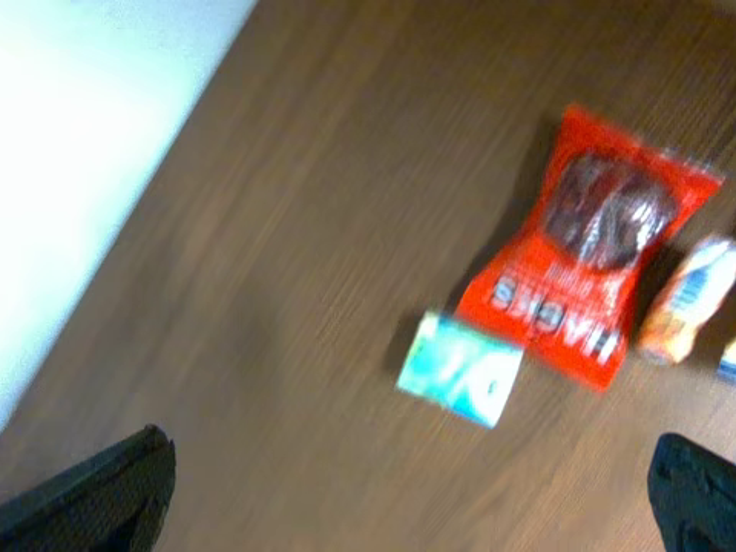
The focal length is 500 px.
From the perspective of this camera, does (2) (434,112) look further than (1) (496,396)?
Yes

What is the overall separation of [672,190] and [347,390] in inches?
10.77

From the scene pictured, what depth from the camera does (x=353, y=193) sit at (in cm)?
41.5

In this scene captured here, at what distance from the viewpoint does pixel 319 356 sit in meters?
0.408

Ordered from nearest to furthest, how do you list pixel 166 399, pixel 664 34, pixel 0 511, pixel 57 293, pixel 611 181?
pixel 0 511 → pixel 611 181 → pixel 664 34 → pixel 166 399 → pixel 57 293

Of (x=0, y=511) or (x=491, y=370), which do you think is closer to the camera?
(x=0, y=511)

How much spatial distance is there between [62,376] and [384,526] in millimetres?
347

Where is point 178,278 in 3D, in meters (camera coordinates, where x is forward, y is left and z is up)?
(0.469, 0.171, -0.002)

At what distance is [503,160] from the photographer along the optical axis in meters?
0.373

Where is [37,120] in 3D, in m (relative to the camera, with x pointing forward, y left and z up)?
(0.402, 0.253, 0.120)

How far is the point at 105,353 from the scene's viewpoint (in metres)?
0.490

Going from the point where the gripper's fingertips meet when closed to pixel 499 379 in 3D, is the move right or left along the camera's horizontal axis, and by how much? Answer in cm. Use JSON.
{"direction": "right", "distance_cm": 8.1}

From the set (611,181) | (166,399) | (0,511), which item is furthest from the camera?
(166,399)

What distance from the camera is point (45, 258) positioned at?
0.472 metres

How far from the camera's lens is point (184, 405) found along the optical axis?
0.449m

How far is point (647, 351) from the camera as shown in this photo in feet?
0.953

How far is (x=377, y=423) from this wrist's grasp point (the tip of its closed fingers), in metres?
0.300

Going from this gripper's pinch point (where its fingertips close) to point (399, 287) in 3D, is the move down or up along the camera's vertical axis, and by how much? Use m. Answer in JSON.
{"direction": "up", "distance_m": 0.026}

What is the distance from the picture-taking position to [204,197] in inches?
18.49

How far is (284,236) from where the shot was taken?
434 mm

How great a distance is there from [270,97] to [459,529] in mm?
391

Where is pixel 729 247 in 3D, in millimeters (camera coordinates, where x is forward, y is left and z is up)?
(265, -206, 16)

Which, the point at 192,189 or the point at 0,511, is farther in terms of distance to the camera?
the point at 192,189

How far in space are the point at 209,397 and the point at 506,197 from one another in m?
0.301

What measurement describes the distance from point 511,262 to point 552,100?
5.30 inches

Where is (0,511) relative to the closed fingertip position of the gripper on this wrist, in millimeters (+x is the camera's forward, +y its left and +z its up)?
(-28, 54, 5)

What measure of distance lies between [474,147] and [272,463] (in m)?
0.301
